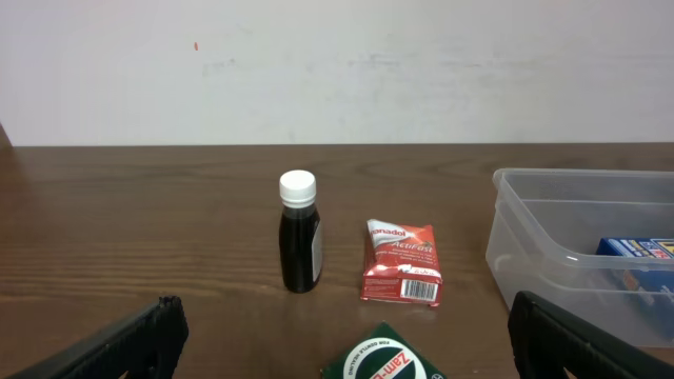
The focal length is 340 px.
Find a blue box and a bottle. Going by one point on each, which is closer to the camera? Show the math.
Blue box: at (637, 280), depth ≈ 22.1 cm
Bottle: at (300, 238), depth ≈ 29.0 cm
Comparison: 22.1 < 29.0
Answer: blue box
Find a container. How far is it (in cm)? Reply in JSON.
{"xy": [562, 206], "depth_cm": 30.8}
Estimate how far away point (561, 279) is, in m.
0.22
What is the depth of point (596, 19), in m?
0.52
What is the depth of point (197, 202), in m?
0.46
